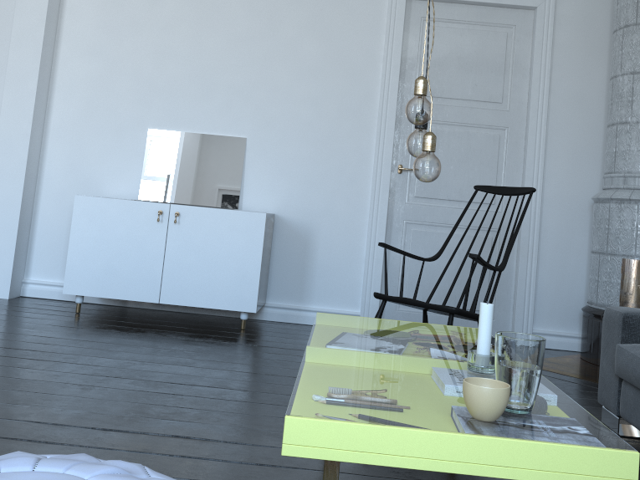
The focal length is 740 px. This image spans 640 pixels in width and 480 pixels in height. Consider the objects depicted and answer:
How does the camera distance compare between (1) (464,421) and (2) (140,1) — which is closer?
(2) (140,1)

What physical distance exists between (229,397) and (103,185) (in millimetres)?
2647

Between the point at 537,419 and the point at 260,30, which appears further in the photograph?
the point at 537,419

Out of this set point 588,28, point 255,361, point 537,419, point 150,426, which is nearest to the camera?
point 150,426

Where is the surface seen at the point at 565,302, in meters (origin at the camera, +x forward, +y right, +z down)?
(5.08, 1.67, 0.42)

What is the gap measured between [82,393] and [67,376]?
27cm

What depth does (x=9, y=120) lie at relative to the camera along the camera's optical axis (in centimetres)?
498

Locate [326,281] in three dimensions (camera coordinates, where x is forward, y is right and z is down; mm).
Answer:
(5137, 47, 279)

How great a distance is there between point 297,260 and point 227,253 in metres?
0.69

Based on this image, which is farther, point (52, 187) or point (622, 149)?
point (52, 187)

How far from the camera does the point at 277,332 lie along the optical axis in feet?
15.4

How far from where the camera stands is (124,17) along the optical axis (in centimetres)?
513

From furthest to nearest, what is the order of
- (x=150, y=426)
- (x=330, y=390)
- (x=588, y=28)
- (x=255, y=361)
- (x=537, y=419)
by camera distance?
(x=537, y=419)
(x=330, y=390)
(x=588, y=28)
(x=255, y=361)
(x=150, y=426)

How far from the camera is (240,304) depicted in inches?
181

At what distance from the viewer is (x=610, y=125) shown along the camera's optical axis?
4.69 meters

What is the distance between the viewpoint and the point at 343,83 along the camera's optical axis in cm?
509

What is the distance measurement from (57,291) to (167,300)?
1.04m

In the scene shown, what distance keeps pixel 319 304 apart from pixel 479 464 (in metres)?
3.86

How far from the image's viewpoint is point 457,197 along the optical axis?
5.14 m

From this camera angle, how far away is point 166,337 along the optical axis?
4188 mm

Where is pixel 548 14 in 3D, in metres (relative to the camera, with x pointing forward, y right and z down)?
(5.00, 1.60, -1.58)

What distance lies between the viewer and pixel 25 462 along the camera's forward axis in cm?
103

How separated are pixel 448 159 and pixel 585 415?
4628 mm
